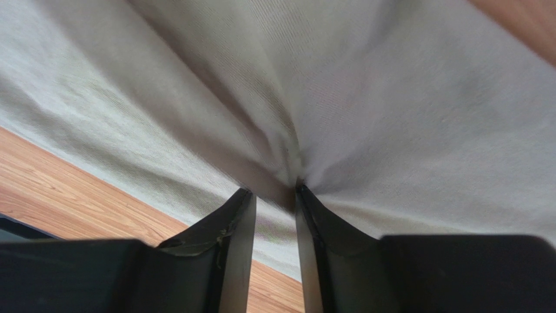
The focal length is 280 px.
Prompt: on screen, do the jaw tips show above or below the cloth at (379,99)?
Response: The jaw tips appear below the cloth at (379,99) in the 2D image.

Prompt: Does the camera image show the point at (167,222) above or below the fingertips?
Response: In the camera image, the point at (167,222) is below the fingertips.

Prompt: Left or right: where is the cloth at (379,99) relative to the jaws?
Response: Easy: right.

